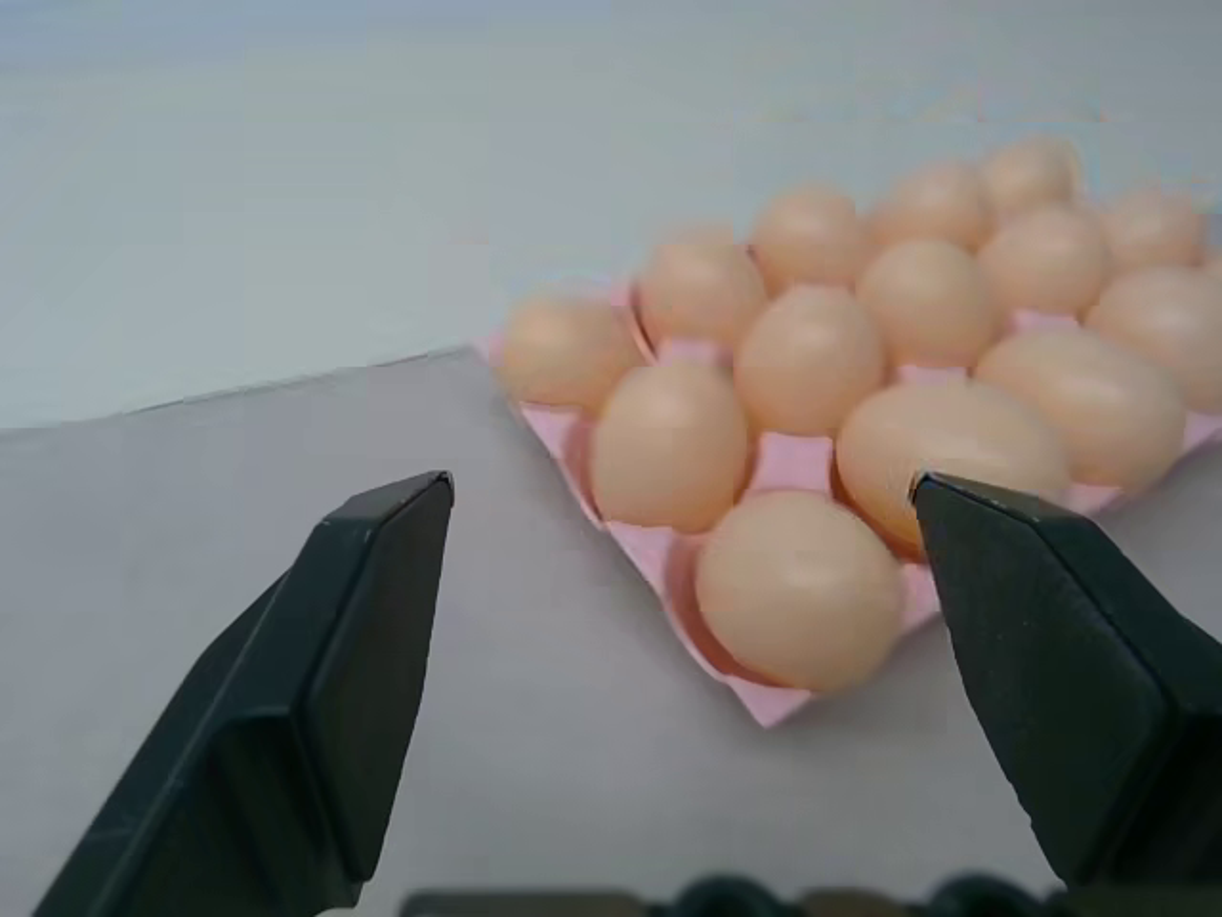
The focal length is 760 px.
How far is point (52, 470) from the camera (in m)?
0.230
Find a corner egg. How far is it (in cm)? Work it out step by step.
Location: (800, 587)
Opposite edges: (725, 517), (875, 667)
Size in pixels = sqrt((875 - 725)^2 + (667 - 517)^2) = 212 px
True size ≈ 4.4 cm
Distance = focal length * true size / size in pixels = 760 * 4.4 / 212 = 15.8 cm
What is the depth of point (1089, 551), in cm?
7.4
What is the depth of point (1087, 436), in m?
0.181
